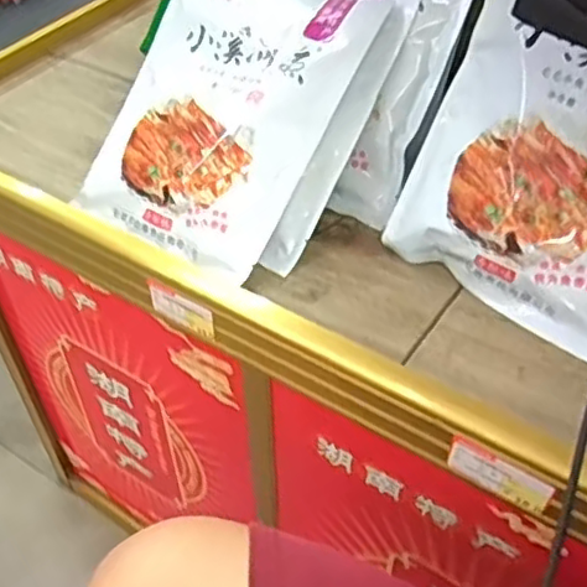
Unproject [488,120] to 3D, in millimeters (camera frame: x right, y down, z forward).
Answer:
(147, -131, 577)

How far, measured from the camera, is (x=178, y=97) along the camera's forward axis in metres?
0.65

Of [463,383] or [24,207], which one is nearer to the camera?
[463,383]

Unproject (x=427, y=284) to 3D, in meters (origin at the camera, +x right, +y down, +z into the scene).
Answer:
(0.109, -0.007, 0.614)

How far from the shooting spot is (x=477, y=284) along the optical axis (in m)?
0.59

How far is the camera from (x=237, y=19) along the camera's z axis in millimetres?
660

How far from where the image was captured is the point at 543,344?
56.8cm

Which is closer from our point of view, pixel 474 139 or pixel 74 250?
pixel 474 139

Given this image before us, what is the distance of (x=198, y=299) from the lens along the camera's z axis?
0.59m

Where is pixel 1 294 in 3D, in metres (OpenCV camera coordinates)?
(-0.375, 0.001, 0.930)

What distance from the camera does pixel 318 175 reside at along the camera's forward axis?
632 mm

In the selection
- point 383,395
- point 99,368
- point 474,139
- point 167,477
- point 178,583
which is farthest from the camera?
point 167,477

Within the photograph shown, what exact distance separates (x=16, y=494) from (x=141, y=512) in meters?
0.24

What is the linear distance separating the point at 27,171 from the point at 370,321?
38.4 centimetres

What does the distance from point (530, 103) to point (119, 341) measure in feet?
1.55

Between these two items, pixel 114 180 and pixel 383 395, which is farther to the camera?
pixel 114 180

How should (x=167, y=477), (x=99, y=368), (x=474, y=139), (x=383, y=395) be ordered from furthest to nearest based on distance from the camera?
1. (x=167, y=477)
2. (x=99, y=368)
3. (x=474, y=139)
4. (x=383, y=395)

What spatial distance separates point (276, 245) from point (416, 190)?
123mm

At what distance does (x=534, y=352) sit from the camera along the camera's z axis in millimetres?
561

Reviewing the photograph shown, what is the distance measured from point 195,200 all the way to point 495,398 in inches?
11.33

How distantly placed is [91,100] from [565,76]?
504 millimetres

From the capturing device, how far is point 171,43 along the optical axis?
67.9cm

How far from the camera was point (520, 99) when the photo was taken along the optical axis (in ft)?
1.84
